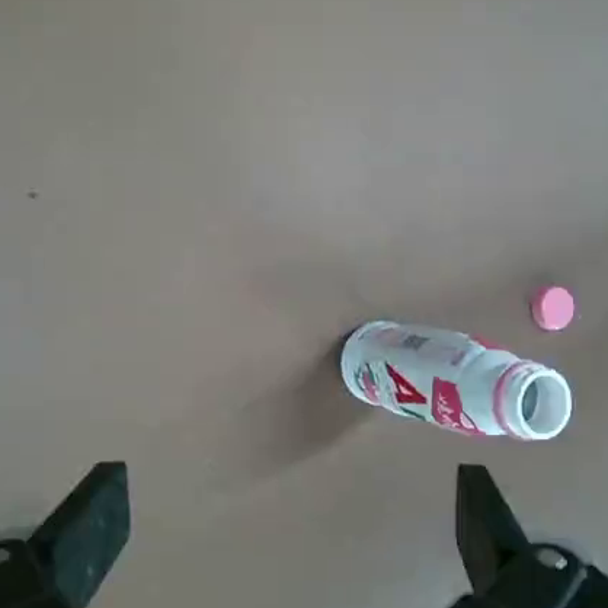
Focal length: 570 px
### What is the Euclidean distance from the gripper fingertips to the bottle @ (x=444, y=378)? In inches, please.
7.5

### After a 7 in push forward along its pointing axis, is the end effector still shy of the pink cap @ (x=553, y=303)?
yes

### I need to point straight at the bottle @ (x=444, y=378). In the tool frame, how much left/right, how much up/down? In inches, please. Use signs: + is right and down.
[2.9, 0.9]

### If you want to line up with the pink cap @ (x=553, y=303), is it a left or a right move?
right

